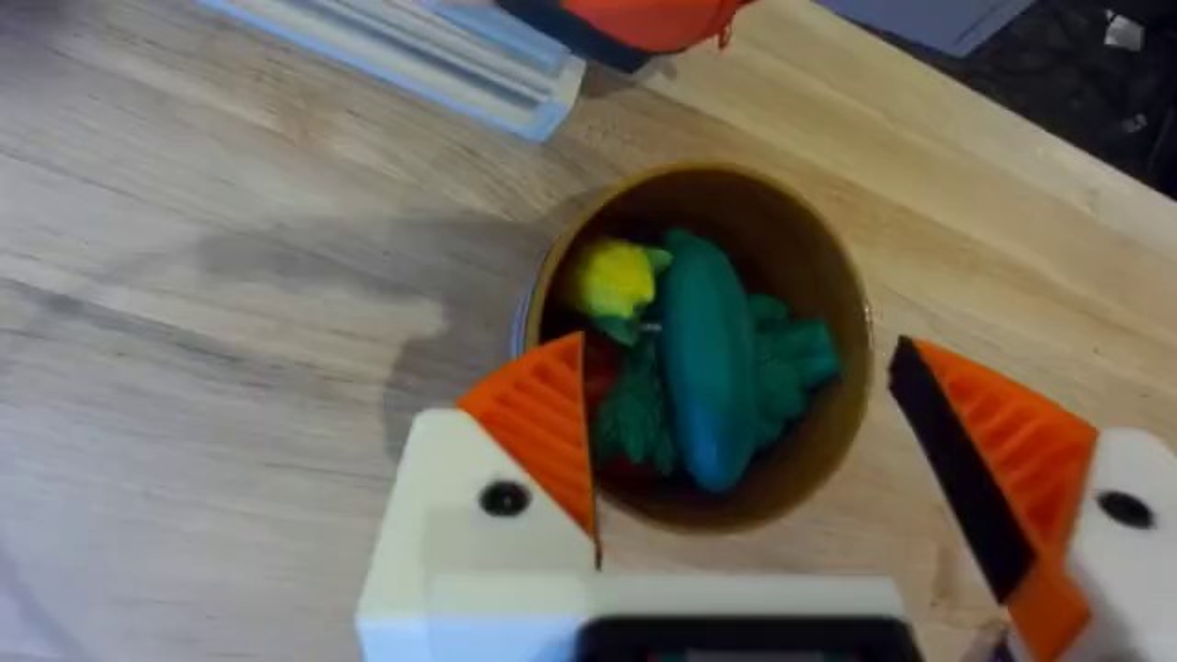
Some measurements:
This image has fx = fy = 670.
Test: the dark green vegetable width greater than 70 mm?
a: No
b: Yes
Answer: a: No
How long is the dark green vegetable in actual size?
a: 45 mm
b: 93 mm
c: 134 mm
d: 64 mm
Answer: b: 93 mm
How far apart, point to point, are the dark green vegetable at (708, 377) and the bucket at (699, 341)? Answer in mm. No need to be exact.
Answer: 13 mm
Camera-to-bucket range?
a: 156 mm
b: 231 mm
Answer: b: 231 mm
